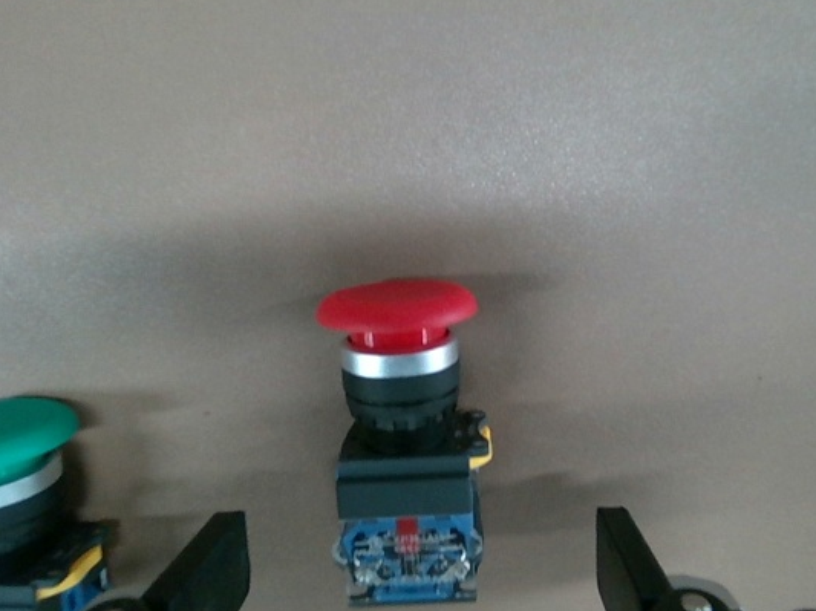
If the image is given a quarter turn clockwise, would the red button at column 398, row 316 end up above or below the green-capped button at column 14, row 432?
A: below
B: above
A
An instruction says 'move ___ from the red button at column 398, row 316 to reach the green-capped button at column 14, row 432' in the camera's view. Which word would make it wrong, left or right?
A: right
B: left
A
If a level laser beam moves downward across the image from its top, which of the green-capped button at column 14, row 432 or the red button at column 398, row 316 does it cross first?
A: the red button
B: the green-capped button
A
If fog creeps into the image from the top edge, which of the green-capped button at column 14, row 432 or the red button at column 398, row 316 is swallowed first?
A: the green-capped button
B: the red button
B
